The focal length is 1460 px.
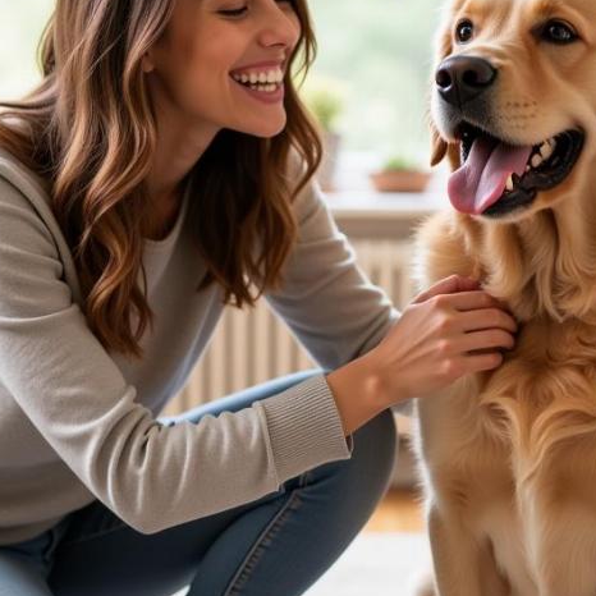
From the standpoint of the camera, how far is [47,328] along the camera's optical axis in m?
1.58

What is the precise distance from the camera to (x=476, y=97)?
1555 mm

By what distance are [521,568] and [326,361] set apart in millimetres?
460

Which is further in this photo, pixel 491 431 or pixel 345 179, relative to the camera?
pixel 345 179

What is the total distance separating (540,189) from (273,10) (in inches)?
15.6

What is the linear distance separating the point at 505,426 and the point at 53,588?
2.20ft

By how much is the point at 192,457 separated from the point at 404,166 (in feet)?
8.79

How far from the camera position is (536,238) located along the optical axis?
1.66m

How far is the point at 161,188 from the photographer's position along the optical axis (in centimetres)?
183

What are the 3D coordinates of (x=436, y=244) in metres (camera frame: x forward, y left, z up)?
(1.75, -0.17, 0.06)

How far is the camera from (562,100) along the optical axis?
1.60 meters

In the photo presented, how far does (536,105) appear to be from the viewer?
1571mm

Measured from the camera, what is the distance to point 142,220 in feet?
5.89

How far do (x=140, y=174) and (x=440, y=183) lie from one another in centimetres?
257

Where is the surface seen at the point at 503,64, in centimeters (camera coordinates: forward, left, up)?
(155, -22, 25)

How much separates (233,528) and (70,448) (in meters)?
0.32

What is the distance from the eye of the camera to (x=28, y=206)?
5.41ft

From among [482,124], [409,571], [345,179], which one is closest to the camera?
[482,124]

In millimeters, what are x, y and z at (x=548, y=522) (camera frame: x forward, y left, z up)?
(1618, -278, -250)

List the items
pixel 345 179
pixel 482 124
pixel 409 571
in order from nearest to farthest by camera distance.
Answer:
pixel 482 124
pixel 409 571
pixel 345 179

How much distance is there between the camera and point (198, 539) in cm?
185

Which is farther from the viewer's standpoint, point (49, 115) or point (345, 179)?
point (345, 179)

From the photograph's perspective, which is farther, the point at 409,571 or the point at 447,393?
the point at 409,571
